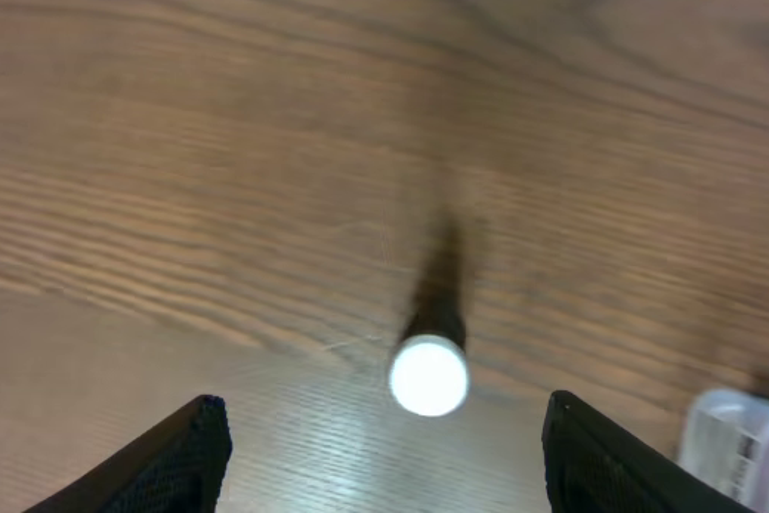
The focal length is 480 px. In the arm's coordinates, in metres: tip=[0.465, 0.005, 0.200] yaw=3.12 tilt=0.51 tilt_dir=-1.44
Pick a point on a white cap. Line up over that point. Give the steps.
White cap: pixel (428, 365)
Where the gripper would land: (399, 317)
Error right in the picture ≈ 0.014 m
Error up in the picture ≈ -0.008 m
Picture right, in the arm's axes = (cos(yaw), sin(yaw)) = (cos(3.12), sin(3.12)) = (-1.000, 0.022)
Picture up, in the arm's axes = (-sin(yaw), cos(yaw)) = (-0.022, -1.000)
Move = error right × picture right + error up × picture up = 0.014 × (-1.000, 0.022) + (-0.008) × (-0.022, -1.000) = (-0.014, 0.008) m
New position = tip + move = (0.465, 0.005) + (-0.014, 0.008) = (0.451, 0.013) m
Length of the move = √((-0.014)² + 0.008²) = 0.016 m
Already lined up (within 0.02 m)? 0.016 < 0.02, so yes
